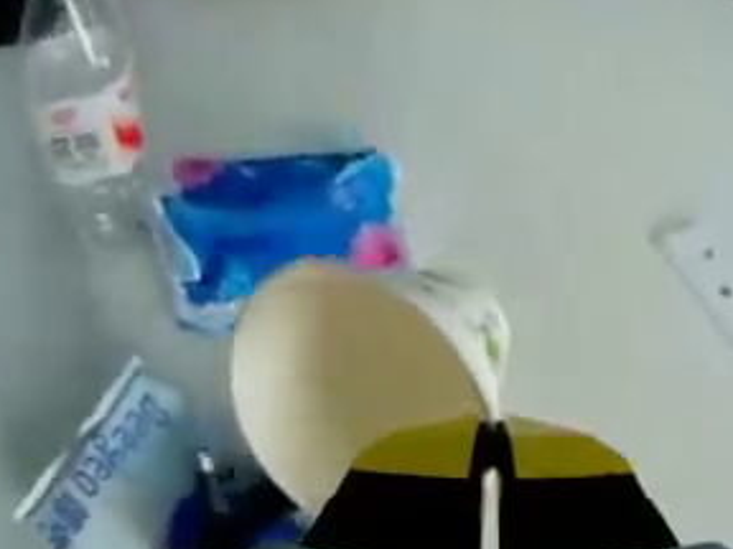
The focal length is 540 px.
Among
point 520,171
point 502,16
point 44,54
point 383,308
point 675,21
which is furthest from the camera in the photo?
point 675,21

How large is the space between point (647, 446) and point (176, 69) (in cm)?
39.9

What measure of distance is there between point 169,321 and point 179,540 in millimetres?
111

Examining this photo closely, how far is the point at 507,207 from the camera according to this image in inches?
13.08

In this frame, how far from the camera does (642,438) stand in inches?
9.82

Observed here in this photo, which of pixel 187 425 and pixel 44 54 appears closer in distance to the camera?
pixel 44 54

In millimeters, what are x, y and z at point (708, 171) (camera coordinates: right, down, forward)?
(283, -79, 378)

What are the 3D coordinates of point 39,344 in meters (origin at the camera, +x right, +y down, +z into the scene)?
(-0.173, 0.043, 0.245)

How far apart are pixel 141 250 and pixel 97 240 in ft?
0.09

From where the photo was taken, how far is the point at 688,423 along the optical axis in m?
0.25

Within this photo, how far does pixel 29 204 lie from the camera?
28.9cm

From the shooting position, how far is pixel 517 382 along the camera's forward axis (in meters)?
0.27

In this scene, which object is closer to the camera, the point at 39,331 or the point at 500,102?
the point at 39,331

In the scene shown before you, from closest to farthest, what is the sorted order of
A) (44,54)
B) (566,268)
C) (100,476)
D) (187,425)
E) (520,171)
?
1. (44,54)
2. (100,476)
3. (187,425)
4. (566,268)
5. (520,171)

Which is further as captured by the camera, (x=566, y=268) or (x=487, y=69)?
(x=487, y=69)

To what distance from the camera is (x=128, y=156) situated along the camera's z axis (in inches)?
9.08

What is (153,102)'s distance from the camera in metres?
0.35

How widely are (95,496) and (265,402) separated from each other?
0.13m

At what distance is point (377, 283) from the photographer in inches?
4.78

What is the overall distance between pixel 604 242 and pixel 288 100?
0.24m

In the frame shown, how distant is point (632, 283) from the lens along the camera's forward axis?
30.7cm

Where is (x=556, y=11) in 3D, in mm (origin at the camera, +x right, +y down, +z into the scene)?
(196, -280, 499)

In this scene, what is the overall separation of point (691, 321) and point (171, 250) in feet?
0.99
